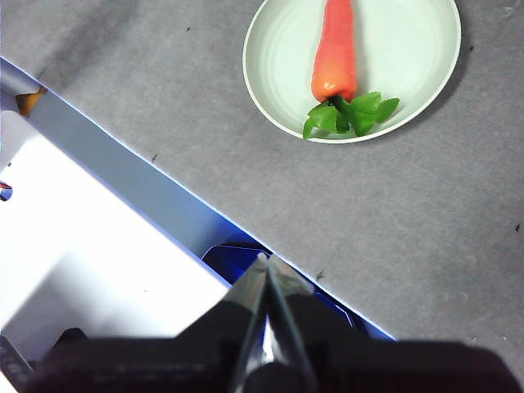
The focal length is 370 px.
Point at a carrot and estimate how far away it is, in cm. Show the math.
Pixel: (336, 60)
Opposite edges: (317, 51), (354, 51)
Apparent span = 354 - 317 = 37 px
Actual span ~ 3.4 cm
Distance from the camera = focal length * actual span / apparent span = 370 * 3.4 / 37 = 34.0 cm
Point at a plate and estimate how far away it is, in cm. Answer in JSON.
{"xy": [406, 38], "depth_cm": 35.1}
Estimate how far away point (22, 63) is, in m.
0.49
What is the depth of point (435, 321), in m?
0.30
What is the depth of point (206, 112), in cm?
39.8
